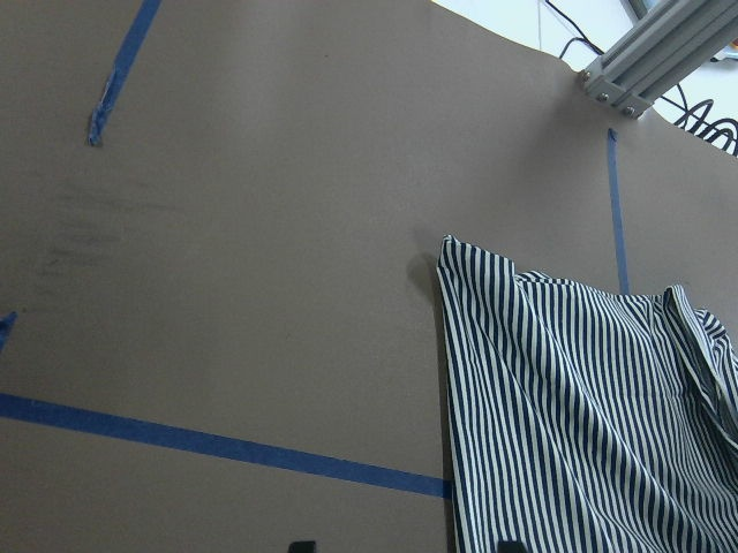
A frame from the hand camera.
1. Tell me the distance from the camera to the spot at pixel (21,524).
Looks like 23 centimeters.
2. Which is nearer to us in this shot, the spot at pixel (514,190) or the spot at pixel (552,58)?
Closer: the spot at pixel (514,190)
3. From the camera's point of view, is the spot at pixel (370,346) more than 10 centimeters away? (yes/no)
Yes
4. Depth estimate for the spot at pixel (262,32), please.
The depth is 38 centimeters.
